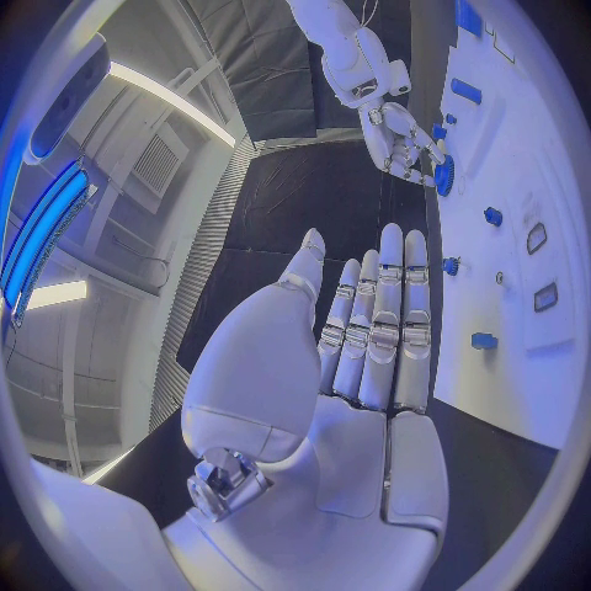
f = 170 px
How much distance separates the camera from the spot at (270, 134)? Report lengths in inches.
About 43.7 in.
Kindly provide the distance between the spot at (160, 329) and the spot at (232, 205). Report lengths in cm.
Close to 120.9 cm.
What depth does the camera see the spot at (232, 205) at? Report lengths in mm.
1234 mm from the camera.
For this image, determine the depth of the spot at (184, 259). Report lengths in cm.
138.8 cm from the camera.
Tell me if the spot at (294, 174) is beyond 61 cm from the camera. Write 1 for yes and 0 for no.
1
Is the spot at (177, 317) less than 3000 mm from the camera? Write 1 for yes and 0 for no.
1
